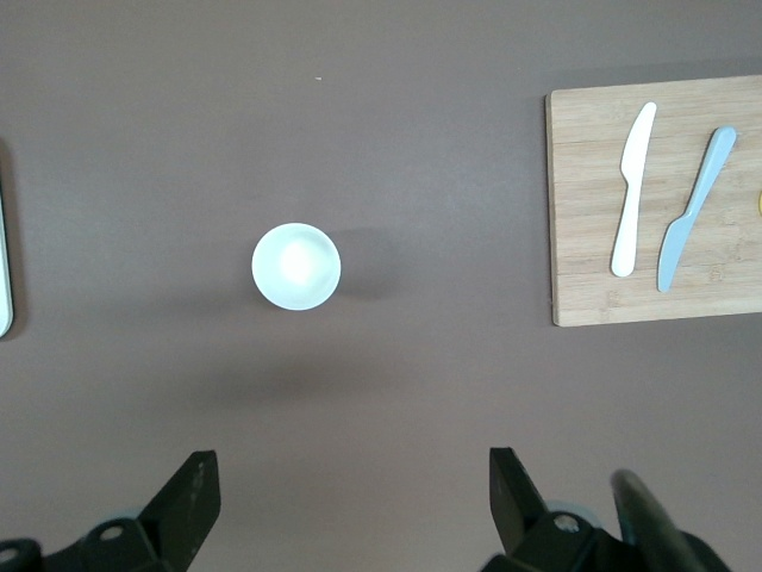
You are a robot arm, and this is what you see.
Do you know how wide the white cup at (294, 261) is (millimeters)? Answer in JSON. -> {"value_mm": 76}
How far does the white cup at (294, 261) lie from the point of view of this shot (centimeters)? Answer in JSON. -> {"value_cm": 43.7}
